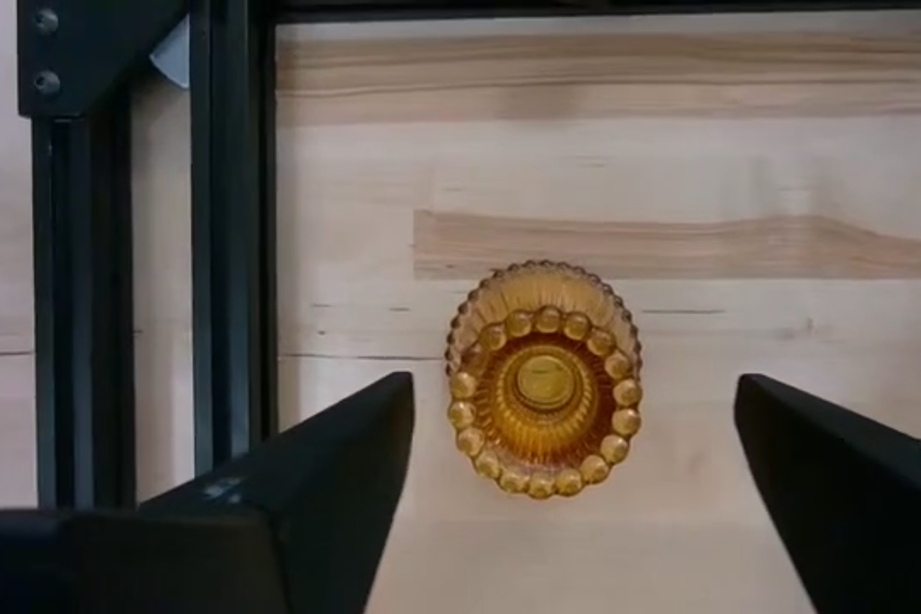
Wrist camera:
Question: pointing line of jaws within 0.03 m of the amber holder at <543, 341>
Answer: yes

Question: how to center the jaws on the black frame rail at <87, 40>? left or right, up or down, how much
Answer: Move the gripper 0.153 m left and 0.078 m up.

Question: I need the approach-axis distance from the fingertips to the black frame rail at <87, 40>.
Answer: Close to 0.101 m.

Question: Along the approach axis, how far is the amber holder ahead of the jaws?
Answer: About 0.008 m along the axis.

